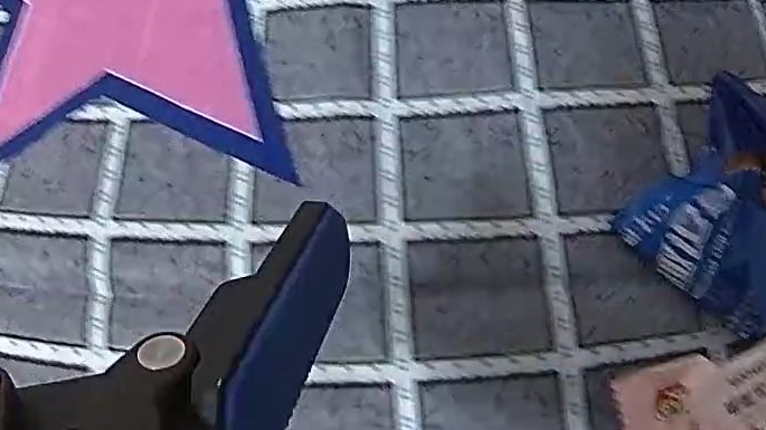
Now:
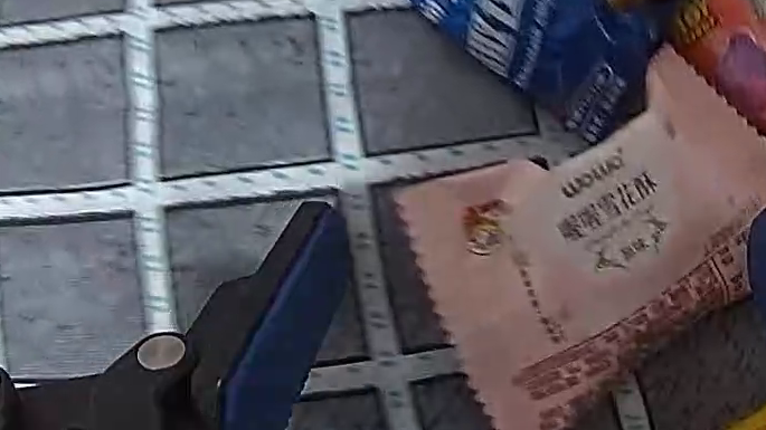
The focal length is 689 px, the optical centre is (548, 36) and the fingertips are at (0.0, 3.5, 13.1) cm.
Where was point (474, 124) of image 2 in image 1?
[660, 324]
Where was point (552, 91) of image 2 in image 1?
[721, 303]
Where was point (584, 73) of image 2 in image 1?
[744, 290]
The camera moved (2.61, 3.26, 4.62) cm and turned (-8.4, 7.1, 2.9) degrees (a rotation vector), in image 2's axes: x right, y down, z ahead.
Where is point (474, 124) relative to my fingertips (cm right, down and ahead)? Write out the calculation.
Match in image 1: (660, 324)
Lens distortion: too large to triangulate
Estimated depth ≈ 13.9 cm
Right of the camera = (x - centre x) * depth / focal length = (474 - 548) * 13.9 / 689 = -1.5 cm
Down from the camera = (y - centre y) * depth / focal length = (124 - 36) * 13.9 / 689 = 1.8 cm
From the fingertips = (right, down, depth) - fingertips = (-1.5, 1.8, 13.9) - (0.0, 3.5, 13.1) = (-1.5, -1.7, 0.8) cm
Between the fingers? maybe
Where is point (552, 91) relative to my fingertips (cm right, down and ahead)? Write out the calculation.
Match in image 1: (721, 303)
Lens distortion: too large to triangulate
Estimated depth ≈ 13.8 cm
Right of the camera = (x - centre x) * depth / focal length = (552 - 548) * 13.8 / 689 = 0.1 cm
Down from the camera = (y - centre y) * depth / focal length = (91 - 36) * 13.8 / 689 = 1.1 cm
From the fingertips = (right, down, depth) - fingertips = (0.1, 1.1, 13.8) - (0.0, 3.5, 13.1) = (0.1, -2.4, 0.7) cm
Between the fingers? no
